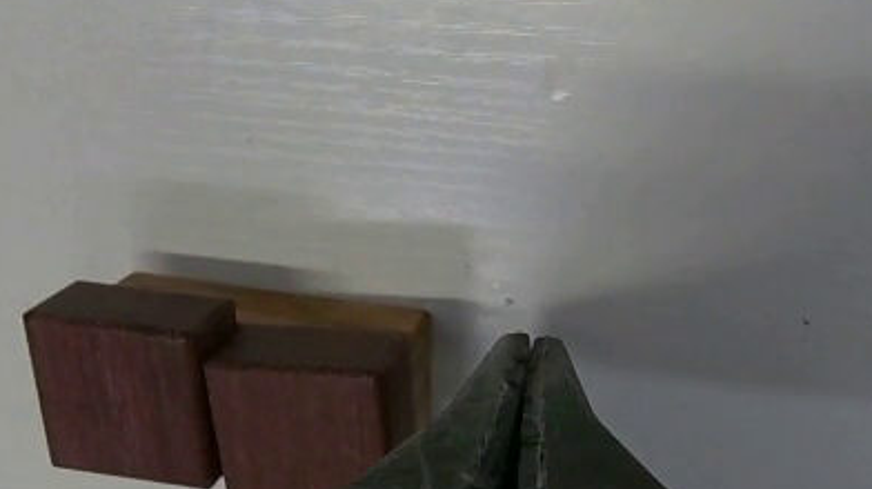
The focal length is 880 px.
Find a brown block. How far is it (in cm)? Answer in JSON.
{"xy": [116, 352], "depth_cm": 13.7}
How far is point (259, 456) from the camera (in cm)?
14.1
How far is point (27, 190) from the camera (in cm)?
16.3
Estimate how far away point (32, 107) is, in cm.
15.6
